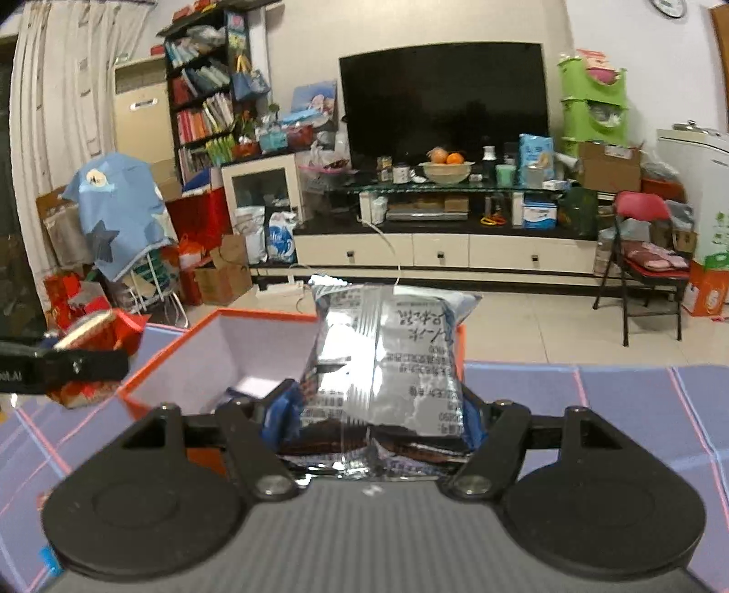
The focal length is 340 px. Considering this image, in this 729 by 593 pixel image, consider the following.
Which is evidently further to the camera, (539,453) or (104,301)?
(104,301)

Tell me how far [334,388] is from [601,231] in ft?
4.75

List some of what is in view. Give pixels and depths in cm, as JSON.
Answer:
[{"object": "silver foil packet", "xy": [387, 361], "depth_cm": 11.1}, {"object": "purple checked tablecloth", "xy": [615, 402], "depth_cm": 29.8}]

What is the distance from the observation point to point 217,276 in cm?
147.0

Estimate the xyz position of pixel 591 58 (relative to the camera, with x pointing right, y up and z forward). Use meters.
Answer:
(1.060, 1.205, 1.090)

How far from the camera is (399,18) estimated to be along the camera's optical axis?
4.729 feet

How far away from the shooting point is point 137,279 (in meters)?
1.18

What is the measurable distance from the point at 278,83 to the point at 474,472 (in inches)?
92.97

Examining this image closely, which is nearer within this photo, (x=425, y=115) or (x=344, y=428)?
(x=344, y=428)

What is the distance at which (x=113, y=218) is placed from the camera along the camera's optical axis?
107.8 cm

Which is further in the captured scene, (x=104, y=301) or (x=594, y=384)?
(x=104, y=301)

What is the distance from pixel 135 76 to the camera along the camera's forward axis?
146.9 centimetres

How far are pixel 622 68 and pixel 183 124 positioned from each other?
2.63 metres

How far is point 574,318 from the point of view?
3.861 ft

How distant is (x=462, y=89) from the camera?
4.261 ft

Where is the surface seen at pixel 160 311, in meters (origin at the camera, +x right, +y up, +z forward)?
(-0.988, -0.040, 1.329)

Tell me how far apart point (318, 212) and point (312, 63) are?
40.19 inches

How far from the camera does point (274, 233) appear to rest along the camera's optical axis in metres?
1.62
